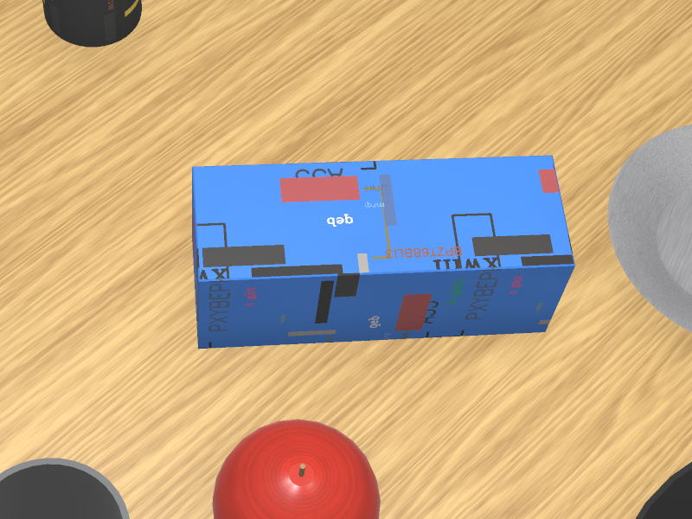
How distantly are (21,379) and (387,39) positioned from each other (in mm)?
322

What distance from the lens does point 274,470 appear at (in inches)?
27.25

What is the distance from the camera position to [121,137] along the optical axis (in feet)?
2.861

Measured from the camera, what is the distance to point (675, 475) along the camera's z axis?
744 mm

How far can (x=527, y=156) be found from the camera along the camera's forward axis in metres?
0.797

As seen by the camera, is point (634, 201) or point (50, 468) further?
point (634, 201)

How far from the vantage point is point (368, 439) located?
0.787m

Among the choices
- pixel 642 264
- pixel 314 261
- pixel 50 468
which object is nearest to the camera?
pixel 50 468

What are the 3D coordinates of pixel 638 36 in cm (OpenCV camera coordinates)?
(19.1, -14.6, 94.9)

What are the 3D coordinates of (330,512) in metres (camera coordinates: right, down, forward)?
(-0.007, 0.120, 0.688)

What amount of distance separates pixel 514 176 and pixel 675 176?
0.144 m

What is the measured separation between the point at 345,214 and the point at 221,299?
0.260ft

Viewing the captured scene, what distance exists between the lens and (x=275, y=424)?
721 millimetres

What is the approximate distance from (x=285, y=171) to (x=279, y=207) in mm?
23

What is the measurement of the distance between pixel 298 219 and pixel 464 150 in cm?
16.6

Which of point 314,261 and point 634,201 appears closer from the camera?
point 314,261

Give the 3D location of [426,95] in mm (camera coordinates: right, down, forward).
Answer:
(50, -103, 909)

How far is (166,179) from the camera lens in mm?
860

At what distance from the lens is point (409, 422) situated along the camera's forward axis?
2.606ft

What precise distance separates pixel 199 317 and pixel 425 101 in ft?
0.740

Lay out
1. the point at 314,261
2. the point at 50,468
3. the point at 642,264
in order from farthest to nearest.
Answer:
the point at 642,264 → the point at 314,261 → the point at 50,468

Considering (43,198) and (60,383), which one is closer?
(60,383)

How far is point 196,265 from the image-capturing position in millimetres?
761
